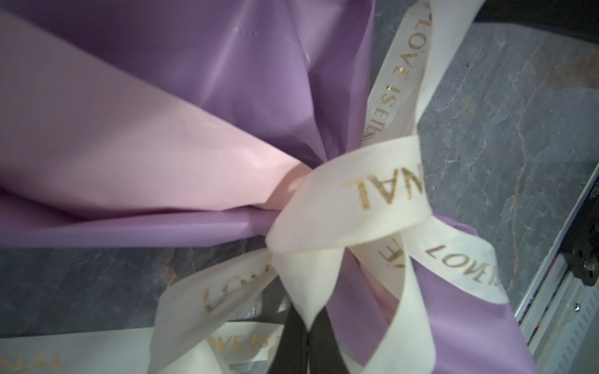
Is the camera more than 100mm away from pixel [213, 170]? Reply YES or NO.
NO.
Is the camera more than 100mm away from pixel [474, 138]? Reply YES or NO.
YES.
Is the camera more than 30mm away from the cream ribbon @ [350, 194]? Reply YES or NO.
YES.
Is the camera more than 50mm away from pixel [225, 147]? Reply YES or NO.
YES.
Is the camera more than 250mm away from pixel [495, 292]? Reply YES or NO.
NO.
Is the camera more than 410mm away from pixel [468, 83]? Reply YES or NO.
NO.
